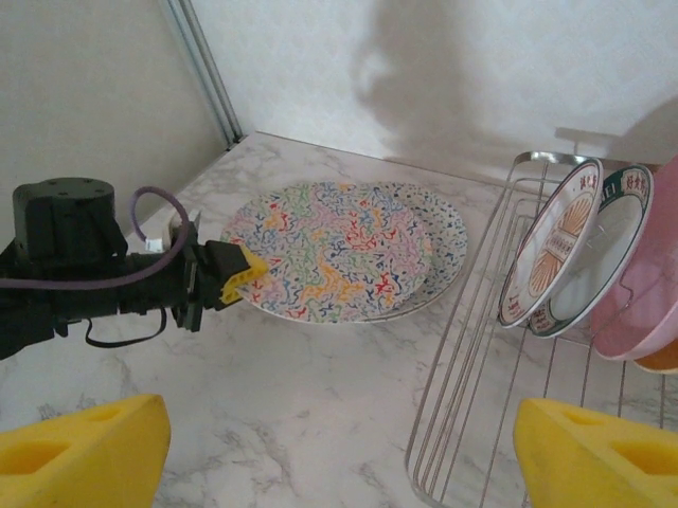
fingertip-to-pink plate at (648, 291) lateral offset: 239 mm to the right
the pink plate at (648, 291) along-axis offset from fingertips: 215 mm
